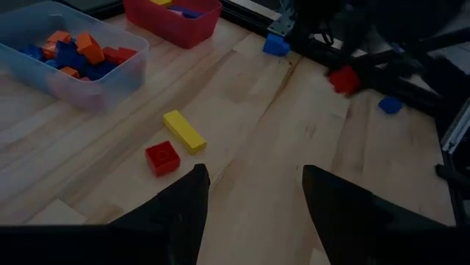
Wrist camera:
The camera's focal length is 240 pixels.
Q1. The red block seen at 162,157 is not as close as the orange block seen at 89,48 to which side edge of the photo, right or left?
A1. Left.

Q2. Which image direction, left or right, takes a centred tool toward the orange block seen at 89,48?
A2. Left.

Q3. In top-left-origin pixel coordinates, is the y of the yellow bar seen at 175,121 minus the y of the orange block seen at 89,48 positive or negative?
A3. Positive.

